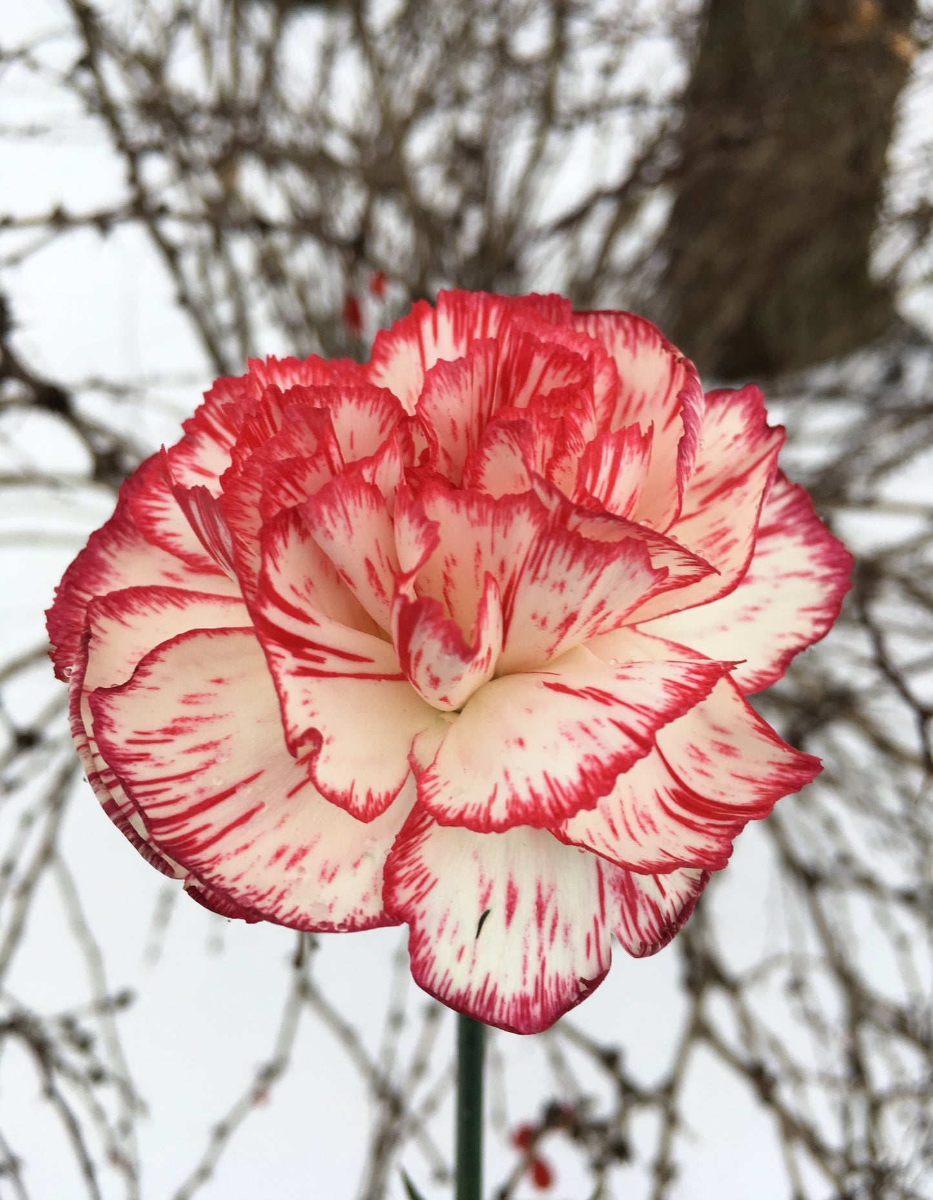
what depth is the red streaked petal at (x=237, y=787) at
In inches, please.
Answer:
4.6in
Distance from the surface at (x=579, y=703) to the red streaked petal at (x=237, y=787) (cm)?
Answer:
3.1cm
